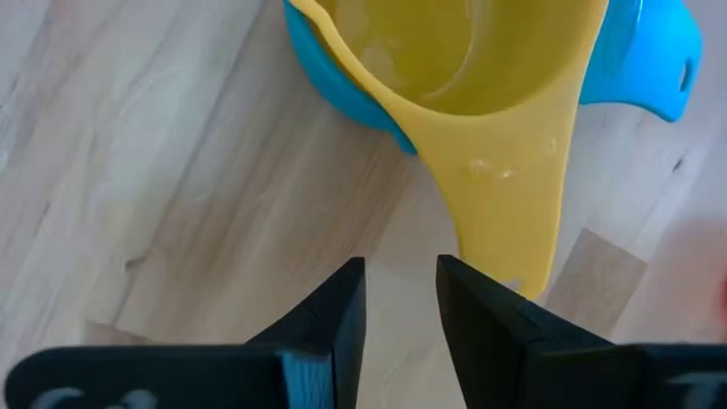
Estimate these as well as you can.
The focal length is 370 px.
Question: what correction lines the end effector up with the yellow cup at (456, 57)? horizontal and vertical
Answer in a sentence.
Answer: The lateral and vertical move bringing the gripper in line with the yellow cup at (456, 57) is 2.2 centimetres right and 6.1 centimetres up.

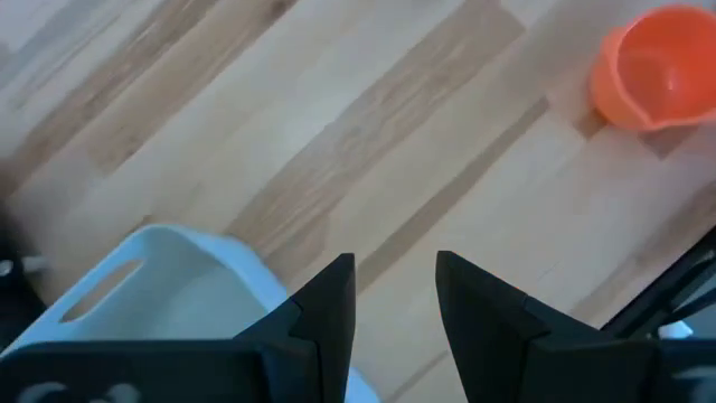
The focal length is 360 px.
Question: what correction lines the end effector up with the red-orange measuring cup at (656, 68)? horizontal and vertical
Answer in a sentence.
Answer: The lateral and vertical move bringing the gripper in line with the red-orange measuring cup at (656, 68) is 21.1 centimetres right and 6.0 centimetres up.

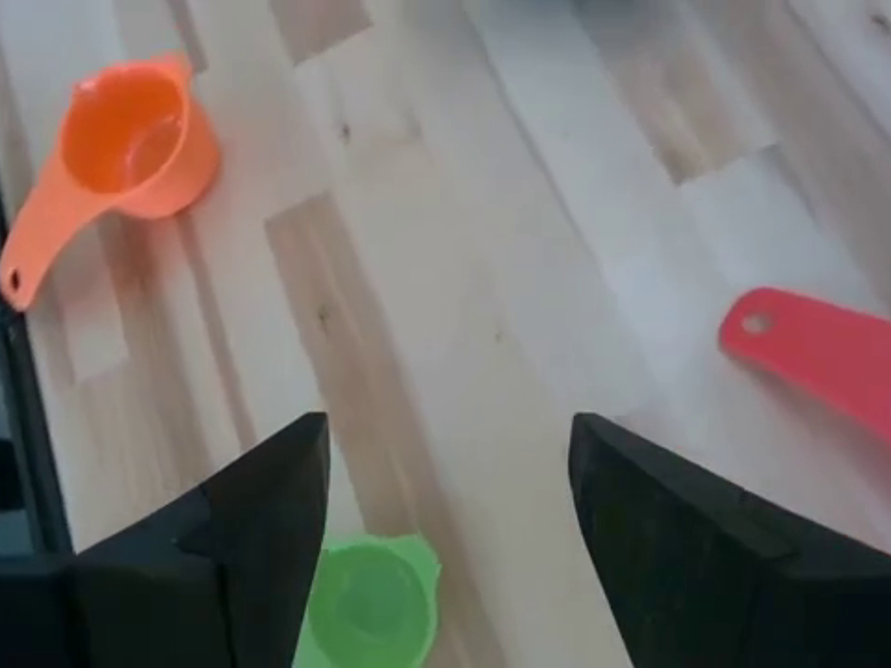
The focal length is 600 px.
Question: what correction lines the end effector up with the green cup at (372, 603)? horizontal and vertical
Answer in a sentence.
Answer: The lateral and vertical move bringing the gripper in line with the green cup at (372, 603) is 2.0 centimetres left and 11.9 centimetres down.

